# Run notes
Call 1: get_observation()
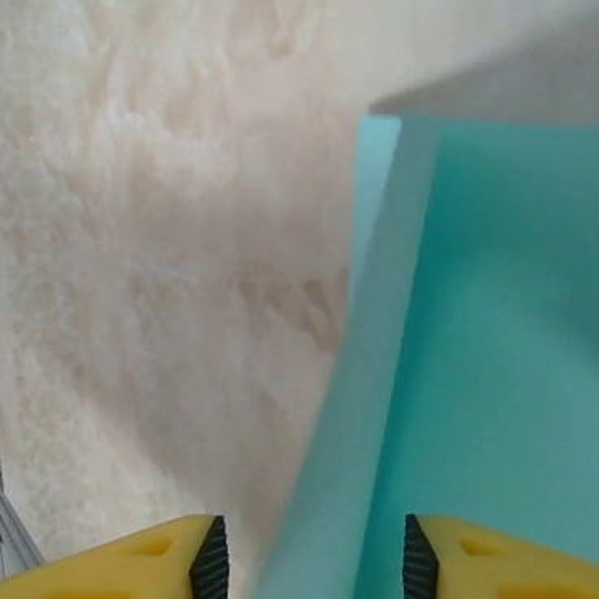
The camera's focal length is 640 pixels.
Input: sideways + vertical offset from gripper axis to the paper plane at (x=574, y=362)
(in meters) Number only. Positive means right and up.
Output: (0.050, 0.009)
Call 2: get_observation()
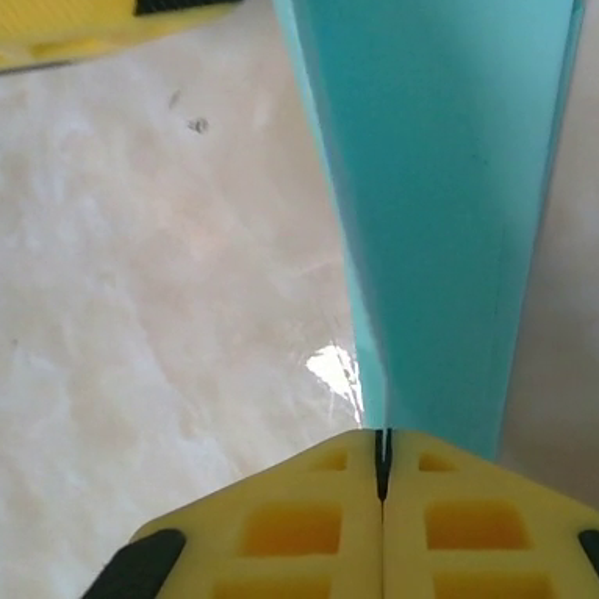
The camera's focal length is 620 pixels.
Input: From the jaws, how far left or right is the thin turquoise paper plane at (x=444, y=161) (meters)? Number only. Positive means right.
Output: 0.011
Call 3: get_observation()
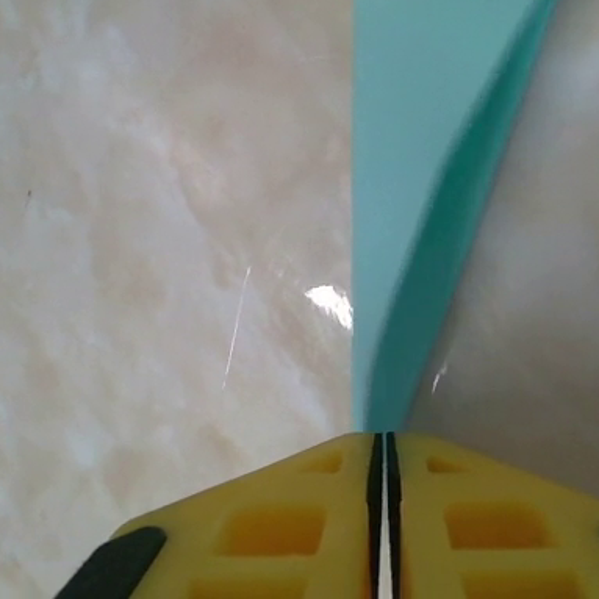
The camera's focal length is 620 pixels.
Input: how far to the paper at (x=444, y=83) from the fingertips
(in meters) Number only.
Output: 0.060
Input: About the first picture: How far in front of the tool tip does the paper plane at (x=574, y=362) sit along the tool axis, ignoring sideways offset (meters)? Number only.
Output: 0.037
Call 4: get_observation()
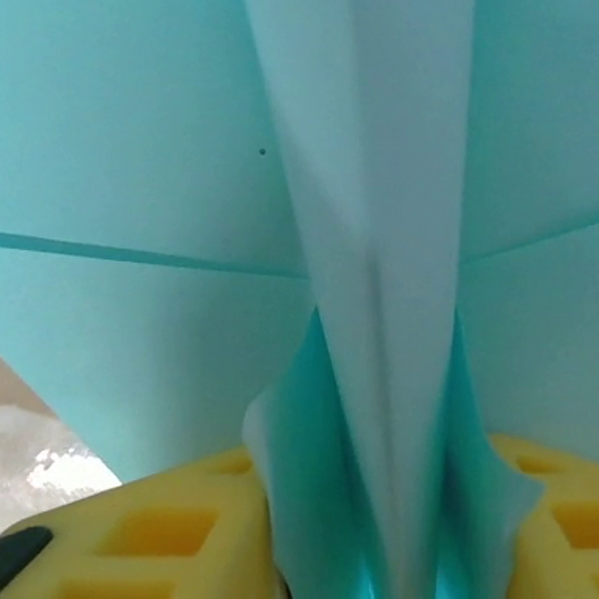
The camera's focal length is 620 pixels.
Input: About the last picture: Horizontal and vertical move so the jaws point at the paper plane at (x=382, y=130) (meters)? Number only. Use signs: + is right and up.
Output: (0.000, 0.047)
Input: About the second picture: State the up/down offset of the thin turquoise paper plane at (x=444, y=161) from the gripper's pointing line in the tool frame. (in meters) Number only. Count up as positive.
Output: 0.036
